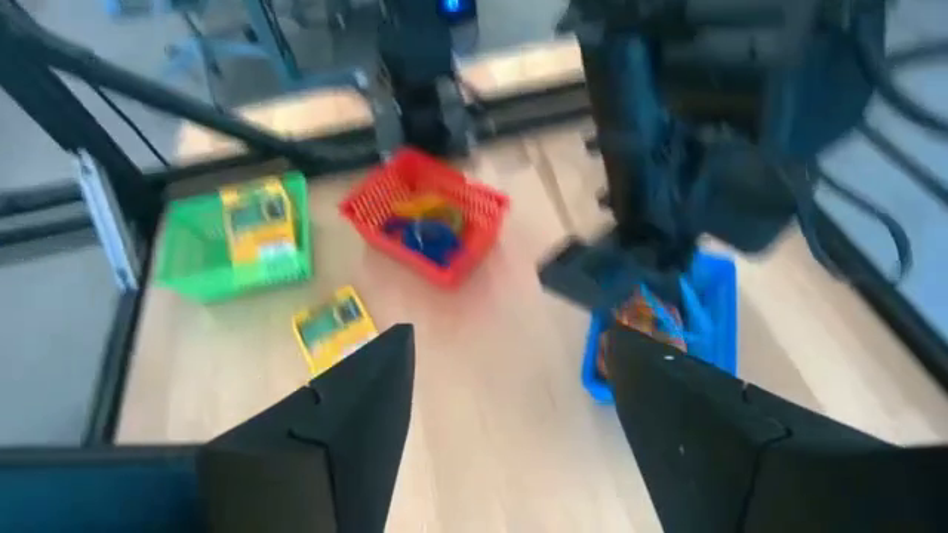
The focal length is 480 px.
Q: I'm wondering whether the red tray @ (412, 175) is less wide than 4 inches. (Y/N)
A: N
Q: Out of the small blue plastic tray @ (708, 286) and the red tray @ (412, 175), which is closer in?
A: The small blue plastic tray is the nearer one.
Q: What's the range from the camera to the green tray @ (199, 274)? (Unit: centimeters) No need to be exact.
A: Around 48 centimeters.
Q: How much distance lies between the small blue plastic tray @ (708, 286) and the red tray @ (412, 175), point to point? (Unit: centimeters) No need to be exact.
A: Looks like 34 centimeters.
